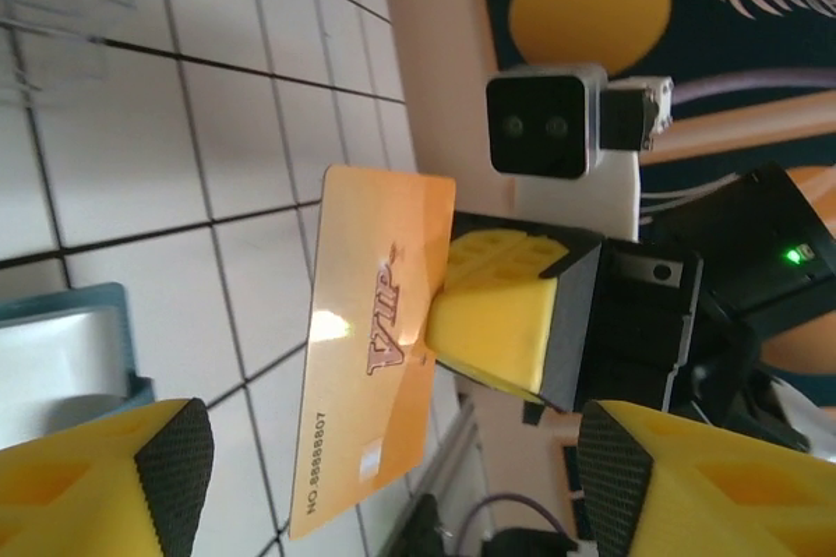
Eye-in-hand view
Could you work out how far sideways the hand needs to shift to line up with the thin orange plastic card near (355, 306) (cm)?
0.9 cm to the left, approximately.
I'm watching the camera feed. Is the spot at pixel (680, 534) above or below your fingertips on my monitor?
In the photo, the spot at pixel (680, 534) is below the fingertips.
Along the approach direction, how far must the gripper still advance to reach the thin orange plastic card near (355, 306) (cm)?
About 3.9 cm along the axis.
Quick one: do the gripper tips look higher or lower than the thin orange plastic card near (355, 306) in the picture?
In the picture, the gripper tips appear lower than the thin orange plastic card near (355, 306).
